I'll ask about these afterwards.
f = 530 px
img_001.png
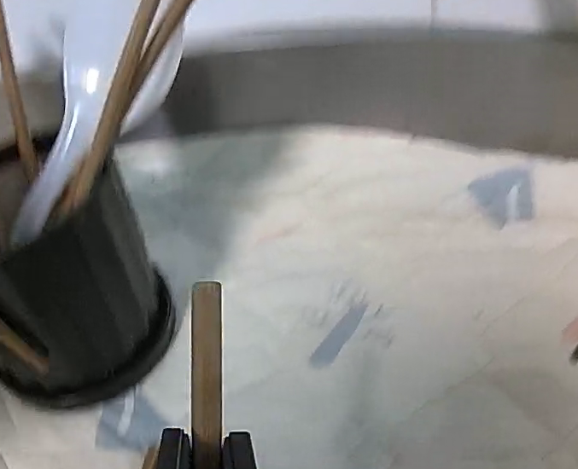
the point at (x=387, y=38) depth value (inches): 11.7
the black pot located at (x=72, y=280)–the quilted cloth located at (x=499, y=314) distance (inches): 8.7
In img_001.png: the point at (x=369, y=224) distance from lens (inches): 12.9
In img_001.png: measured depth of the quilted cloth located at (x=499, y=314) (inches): 10.8
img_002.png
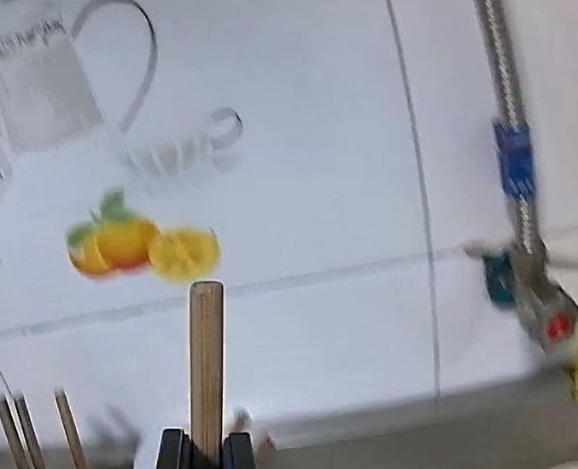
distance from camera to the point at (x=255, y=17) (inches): 11.1
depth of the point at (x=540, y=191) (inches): 12.4
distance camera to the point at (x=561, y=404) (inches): 13.7
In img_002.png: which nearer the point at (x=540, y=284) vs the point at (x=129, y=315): point at (x=540, y=284)
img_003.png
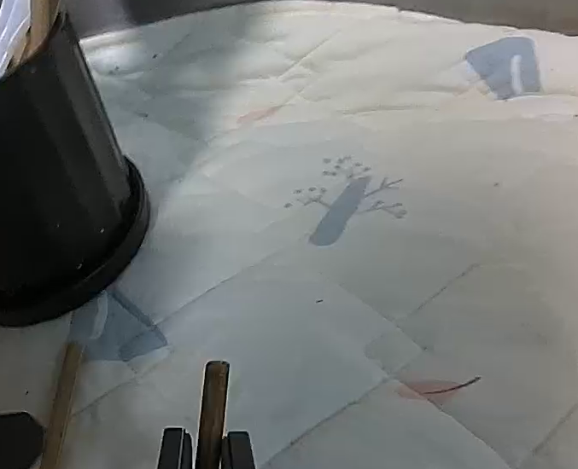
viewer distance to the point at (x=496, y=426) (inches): 6.7
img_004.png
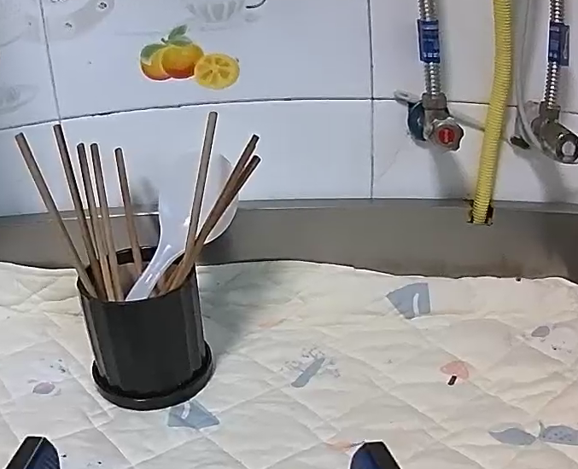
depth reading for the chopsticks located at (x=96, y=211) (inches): 18.1
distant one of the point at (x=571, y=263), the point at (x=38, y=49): point at (x=571, y=263)
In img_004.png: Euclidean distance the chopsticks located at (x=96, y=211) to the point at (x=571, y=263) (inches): 21.0
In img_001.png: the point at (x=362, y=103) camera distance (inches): 12.8
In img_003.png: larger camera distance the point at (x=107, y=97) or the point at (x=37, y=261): point at (x=107, y=97)
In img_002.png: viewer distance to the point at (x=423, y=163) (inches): 12.3
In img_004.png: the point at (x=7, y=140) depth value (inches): 20.9
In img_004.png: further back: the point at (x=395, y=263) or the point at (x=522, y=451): point at (x=395, y=263)
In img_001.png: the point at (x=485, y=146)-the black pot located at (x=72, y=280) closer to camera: black pot located at (x=72, y=280)
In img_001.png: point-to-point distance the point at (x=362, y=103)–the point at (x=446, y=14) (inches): 3.3
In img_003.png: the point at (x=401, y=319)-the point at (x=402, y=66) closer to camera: point at (x=401, y=319)
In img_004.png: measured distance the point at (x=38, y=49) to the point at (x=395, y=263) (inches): 17.7
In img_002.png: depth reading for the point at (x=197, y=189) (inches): 12.4
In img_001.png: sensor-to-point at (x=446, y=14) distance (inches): 12.1
